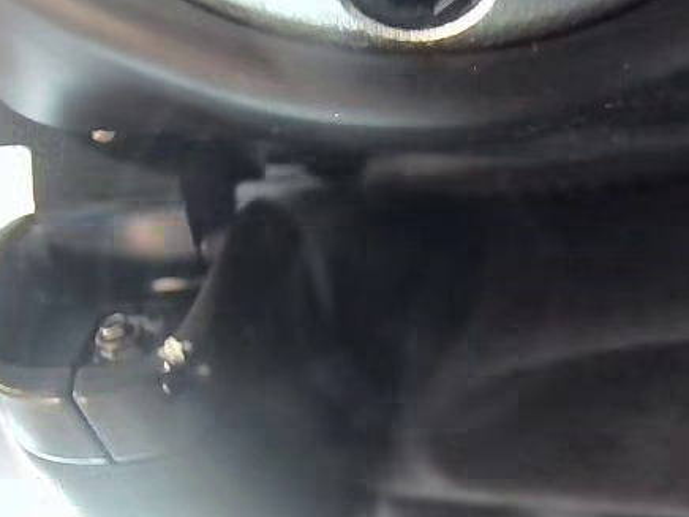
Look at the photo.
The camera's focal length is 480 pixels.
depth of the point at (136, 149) 6.4 centimetres.
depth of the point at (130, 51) 5.1 centimetres.
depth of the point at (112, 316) 6.3 centimetres.
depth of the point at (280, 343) 6.5 centimetres.
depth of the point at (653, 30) 5.1 centimetres.
